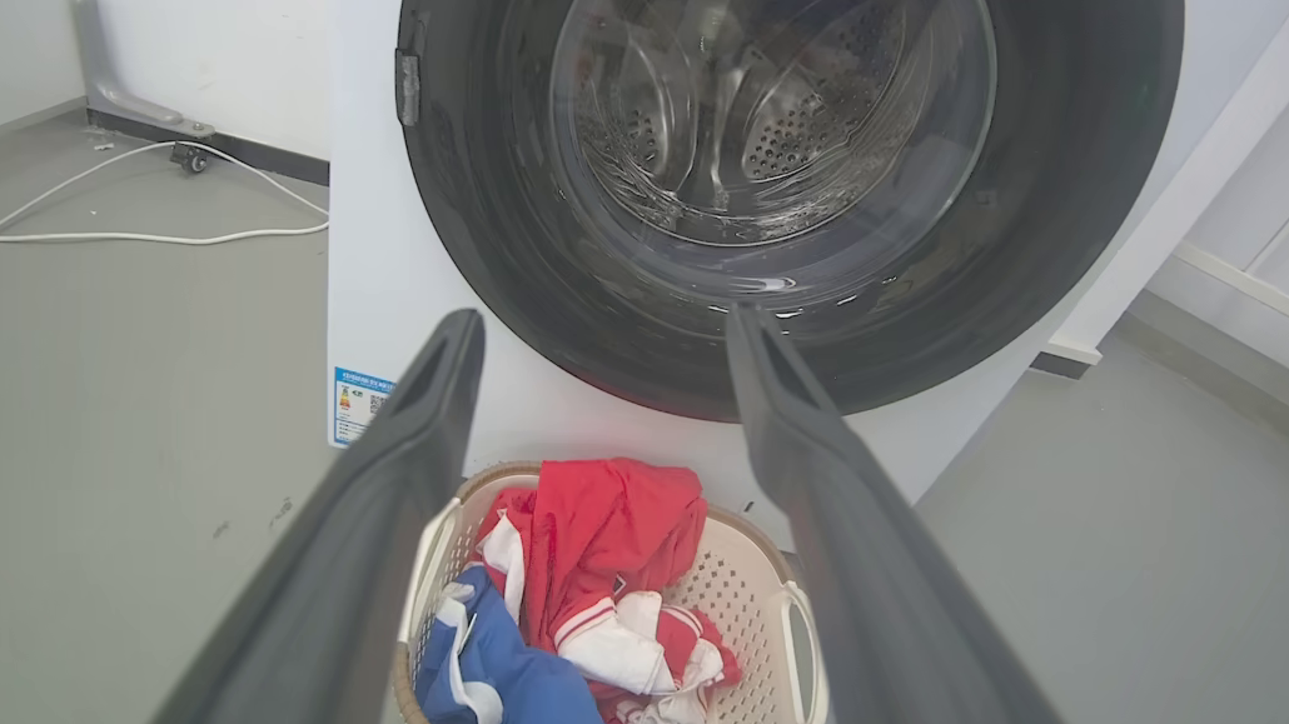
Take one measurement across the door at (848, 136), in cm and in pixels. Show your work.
Real span ≈ 48.7 cm
Edge pixels: (402, 136), (1161, 136)
Apparent span = 1161 − 402 = 759 px
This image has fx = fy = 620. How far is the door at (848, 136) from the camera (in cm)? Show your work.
Depth = focal length × real span / apparent span = 620 × 48.7 / 759 = 39.8 cm
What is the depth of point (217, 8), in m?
0.98
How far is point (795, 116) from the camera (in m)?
0.48
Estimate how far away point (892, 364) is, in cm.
47.8
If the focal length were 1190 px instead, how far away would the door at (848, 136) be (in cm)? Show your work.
Depth = focal length × real span / apparent span = 1190 × 48.7 / 759 = 76.4 cm
